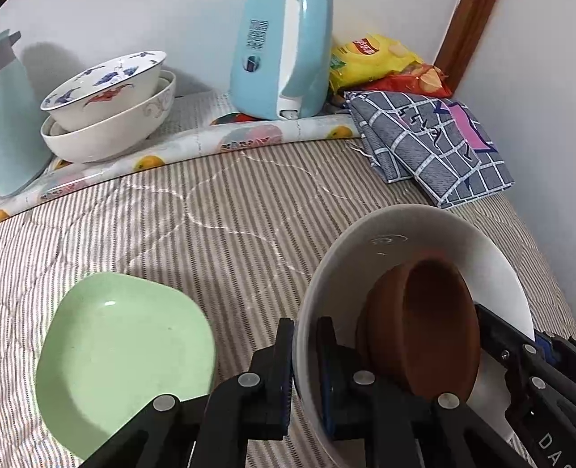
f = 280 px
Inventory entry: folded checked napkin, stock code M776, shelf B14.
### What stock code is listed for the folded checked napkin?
M776

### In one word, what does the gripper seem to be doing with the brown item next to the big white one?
Grasping

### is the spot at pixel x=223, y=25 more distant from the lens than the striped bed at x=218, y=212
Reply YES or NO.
YES.

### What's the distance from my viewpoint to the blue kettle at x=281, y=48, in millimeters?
277

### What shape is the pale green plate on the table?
Round

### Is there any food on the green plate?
No, it's empty

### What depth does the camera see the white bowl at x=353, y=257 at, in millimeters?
106

